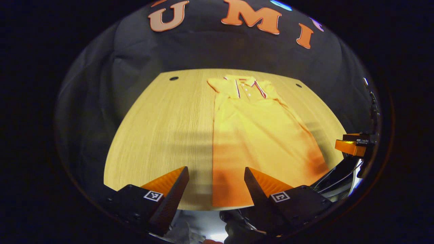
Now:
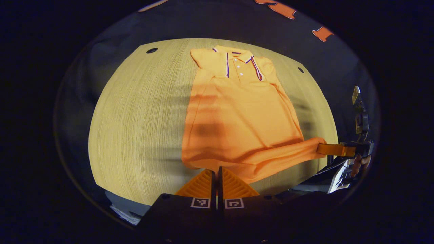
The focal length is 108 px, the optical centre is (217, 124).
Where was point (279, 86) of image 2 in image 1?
[281, 100]
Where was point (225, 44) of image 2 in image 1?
[233, 73]
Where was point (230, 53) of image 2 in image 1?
[238, 80]
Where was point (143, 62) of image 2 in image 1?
[169, 87]
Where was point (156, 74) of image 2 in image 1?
[182, 96]
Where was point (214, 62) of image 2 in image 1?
[227, 87]
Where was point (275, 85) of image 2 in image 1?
[278, 99]
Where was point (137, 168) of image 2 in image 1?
[159, 167]
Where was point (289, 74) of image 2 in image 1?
[288, 90]
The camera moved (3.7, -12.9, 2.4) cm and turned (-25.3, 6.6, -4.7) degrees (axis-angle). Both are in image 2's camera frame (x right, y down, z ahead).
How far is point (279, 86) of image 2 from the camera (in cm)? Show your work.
In image 1: (281, 100)
Lens distortion: too large to triangulate
Estimated depth ≈ 35.5 cm
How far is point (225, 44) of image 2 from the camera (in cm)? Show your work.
In image 1: (233, 73)
Lens distortion: too large to triangulate
Estimated depth ≈ 41.6 cm
